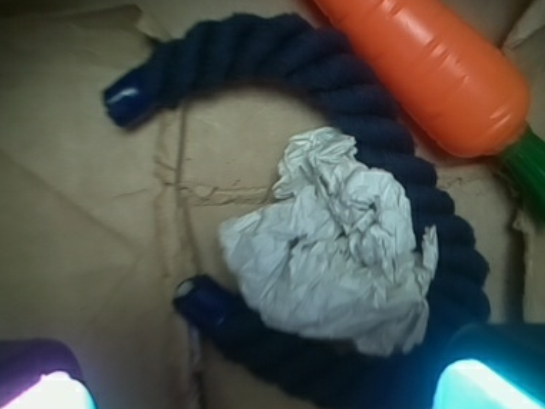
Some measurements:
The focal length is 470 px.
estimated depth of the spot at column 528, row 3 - 147 millimeters
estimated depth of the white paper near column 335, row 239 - 116 millimeters
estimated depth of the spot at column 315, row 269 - 114 millimeters
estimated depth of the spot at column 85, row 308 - 139 millimeters
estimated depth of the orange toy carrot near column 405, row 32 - 125 millimeters
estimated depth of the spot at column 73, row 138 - 139 millimeters
